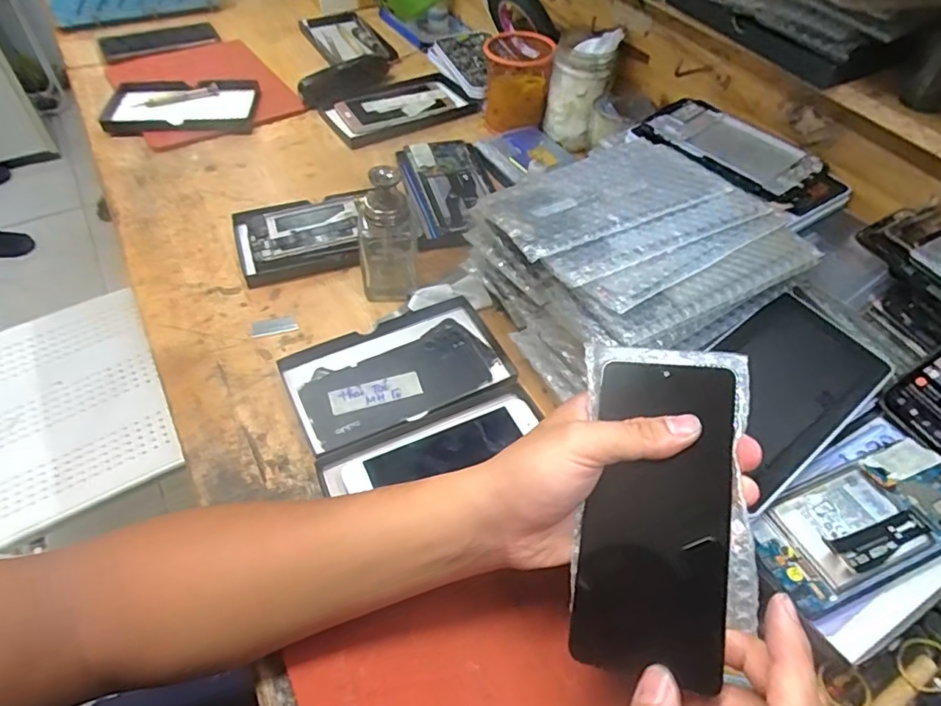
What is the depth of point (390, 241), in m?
0.493
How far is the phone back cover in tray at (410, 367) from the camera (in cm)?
48.9
